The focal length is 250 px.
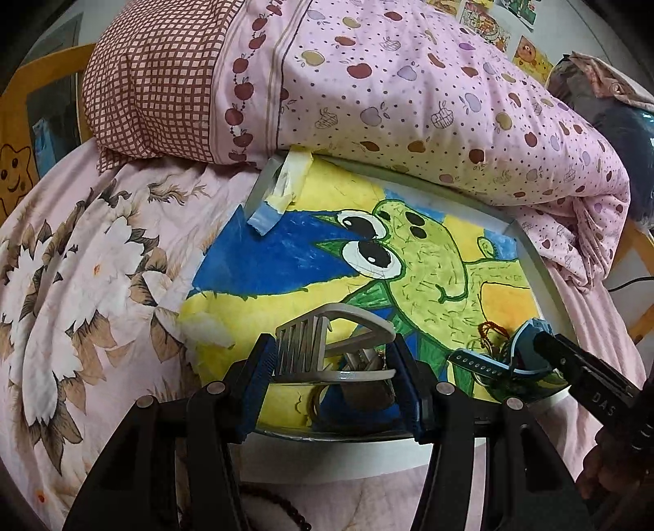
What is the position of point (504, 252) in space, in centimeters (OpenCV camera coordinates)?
(23.9, -3.1, 28.0)

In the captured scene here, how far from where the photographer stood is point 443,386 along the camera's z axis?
0.071 m

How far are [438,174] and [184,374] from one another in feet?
0.938

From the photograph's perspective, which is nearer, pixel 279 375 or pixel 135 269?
pixel 279 375

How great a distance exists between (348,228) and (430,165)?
11.1cm

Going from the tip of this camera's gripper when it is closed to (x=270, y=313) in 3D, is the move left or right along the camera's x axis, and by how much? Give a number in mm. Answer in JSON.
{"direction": "left", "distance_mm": 37}

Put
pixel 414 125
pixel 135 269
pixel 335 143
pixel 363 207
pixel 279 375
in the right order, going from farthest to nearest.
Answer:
pixel 363 207
pixel 335 143
pixel 414 125
pixel 135 269
pixel 279 375

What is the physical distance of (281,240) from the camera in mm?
201

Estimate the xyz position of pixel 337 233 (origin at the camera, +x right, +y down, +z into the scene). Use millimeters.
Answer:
(9, -38, 224)

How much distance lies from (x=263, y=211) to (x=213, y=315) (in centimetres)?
11.1

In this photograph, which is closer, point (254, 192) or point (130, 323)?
point (130, 323)

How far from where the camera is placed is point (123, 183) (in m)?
0.202

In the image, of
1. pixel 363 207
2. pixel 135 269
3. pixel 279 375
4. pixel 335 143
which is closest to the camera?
pixel 279 375

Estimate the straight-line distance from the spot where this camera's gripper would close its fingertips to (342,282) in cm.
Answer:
6.7

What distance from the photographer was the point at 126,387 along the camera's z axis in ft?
0.316

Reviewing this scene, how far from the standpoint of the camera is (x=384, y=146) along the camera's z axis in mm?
209

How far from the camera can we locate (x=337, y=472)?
0.105m

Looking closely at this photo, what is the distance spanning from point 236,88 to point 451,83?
0.188 metres

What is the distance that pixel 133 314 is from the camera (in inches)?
5.15

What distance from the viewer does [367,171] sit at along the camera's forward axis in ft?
0.842

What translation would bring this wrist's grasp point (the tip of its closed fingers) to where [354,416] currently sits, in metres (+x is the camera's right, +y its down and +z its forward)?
(0.015, 0.043, -0.008)

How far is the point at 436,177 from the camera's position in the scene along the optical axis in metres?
0.248

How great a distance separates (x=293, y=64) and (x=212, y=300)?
0.184 metres

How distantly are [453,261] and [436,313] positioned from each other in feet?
0.255

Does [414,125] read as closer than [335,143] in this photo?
Yes

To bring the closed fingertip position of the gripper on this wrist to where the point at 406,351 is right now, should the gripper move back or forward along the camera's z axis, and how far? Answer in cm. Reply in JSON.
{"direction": "back", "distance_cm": 3.6}

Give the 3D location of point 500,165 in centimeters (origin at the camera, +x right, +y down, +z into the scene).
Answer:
(17.8, -11.4, 19.7)
